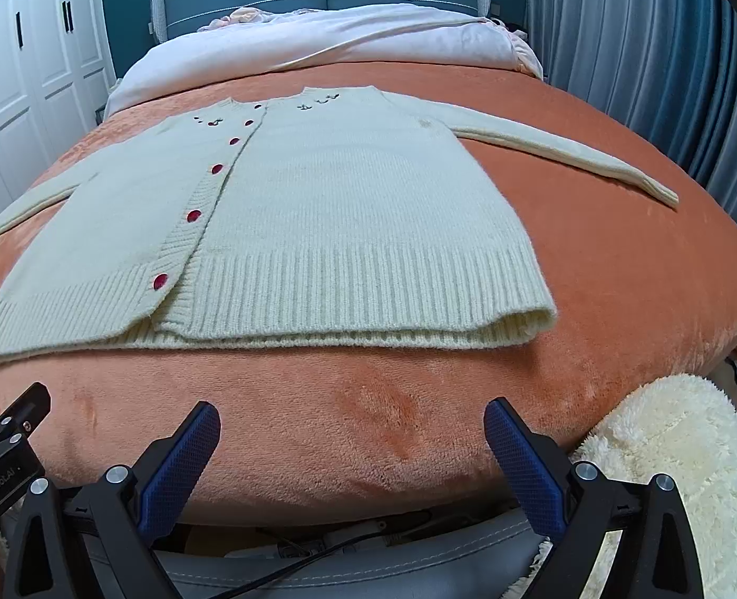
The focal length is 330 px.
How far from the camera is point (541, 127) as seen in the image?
48.5 centimetres

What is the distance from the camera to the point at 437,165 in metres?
0.29

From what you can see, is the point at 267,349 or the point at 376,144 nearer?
the point at 267,349

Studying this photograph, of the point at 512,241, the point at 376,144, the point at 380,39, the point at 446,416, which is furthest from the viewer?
the point at 380,39

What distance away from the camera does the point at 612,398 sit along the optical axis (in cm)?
16.0

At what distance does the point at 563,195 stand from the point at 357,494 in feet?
1.16

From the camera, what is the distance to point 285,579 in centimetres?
10.8

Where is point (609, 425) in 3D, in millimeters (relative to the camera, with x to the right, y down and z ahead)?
(151, 75, 151)

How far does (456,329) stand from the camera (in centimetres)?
17.2

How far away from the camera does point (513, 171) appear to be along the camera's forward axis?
0.33 m

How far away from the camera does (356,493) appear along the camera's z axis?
0.438ft

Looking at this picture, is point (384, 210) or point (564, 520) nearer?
point (564, 520)

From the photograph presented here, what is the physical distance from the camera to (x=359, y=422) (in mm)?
147

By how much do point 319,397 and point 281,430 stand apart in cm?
2.5

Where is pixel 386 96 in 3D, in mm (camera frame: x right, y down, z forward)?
(33, -333, 461)

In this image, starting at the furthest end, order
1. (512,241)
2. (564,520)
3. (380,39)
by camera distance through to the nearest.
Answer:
1. (380,39)
2. (512,241)
3. (564,520)

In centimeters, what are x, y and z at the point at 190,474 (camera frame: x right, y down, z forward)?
(-5.3, 5.2, 7.7)

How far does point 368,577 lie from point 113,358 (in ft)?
0.62

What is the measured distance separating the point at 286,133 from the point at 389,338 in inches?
12.10

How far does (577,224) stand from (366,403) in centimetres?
27.0

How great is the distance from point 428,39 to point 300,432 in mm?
1208

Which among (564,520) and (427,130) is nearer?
(564,520)

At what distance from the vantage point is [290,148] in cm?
32.1
